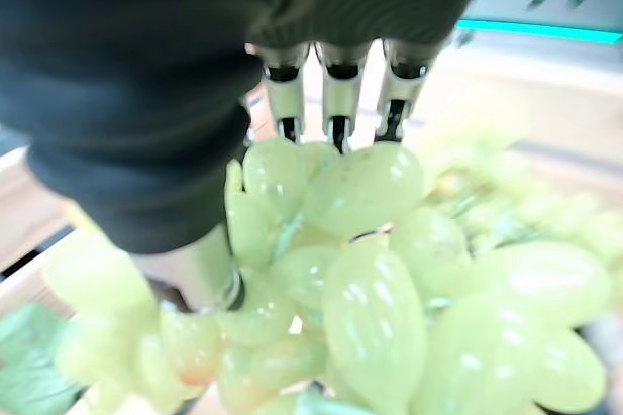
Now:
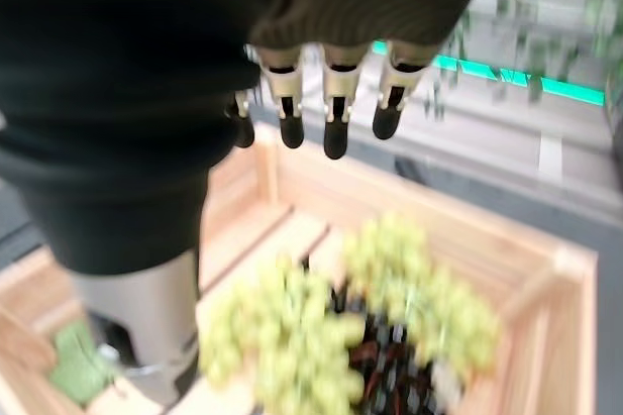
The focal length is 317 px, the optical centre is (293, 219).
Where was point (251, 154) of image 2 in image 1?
hidden
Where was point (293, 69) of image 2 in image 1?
on the gripper
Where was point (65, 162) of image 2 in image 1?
on the gripper
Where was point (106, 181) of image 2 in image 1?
on the gripper
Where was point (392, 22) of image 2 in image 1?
on the gripper
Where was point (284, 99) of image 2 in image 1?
on the gripper
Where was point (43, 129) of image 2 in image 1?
on the gripper
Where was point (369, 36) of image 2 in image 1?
on the gripper
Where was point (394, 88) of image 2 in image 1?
on the gripper
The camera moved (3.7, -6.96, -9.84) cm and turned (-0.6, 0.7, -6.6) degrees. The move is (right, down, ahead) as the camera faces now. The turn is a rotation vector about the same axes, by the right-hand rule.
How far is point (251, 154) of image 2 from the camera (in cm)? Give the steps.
Match in image 1: hidden, so can't triangulate
Depth by eye ≈ 44.6 cm
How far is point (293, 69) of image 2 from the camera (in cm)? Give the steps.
Match in image 1: it moves with the camera, so can't triangulate
Depth by eye ≈ 12.7 cm
